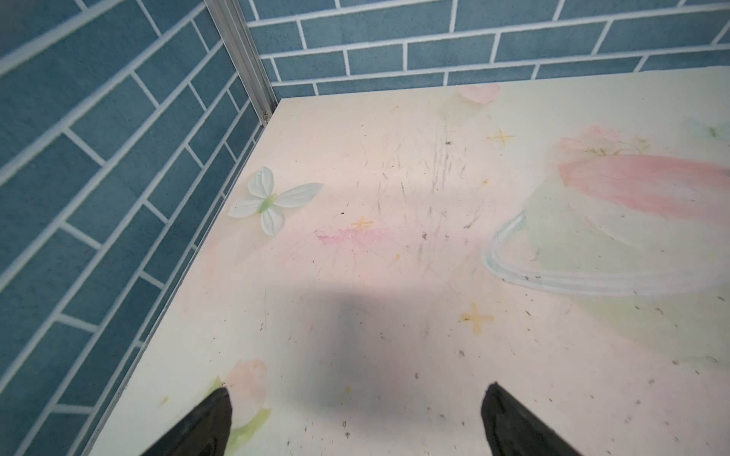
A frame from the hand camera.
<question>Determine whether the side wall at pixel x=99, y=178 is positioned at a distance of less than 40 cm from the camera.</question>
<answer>yes</answer>
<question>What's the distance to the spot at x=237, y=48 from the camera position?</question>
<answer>40.4 cm</answer>
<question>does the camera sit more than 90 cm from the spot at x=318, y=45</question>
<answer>no</answer>
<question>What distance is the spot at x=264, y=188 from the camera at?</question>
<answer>32.6 cm</answer>
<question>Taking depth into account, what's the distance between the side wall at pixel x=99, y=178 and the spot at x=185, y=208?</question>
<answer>10.2 cm</answer>
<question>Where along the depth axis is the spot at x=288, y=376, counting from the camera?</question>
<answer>20.4 cm</answer>
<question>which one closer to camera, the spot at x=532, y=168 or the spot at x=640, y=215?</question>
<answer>the spot at x=640, y=215</answer>
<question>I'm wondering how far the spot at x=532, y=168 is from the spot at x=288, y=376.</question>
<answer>30.6 cm</answer>
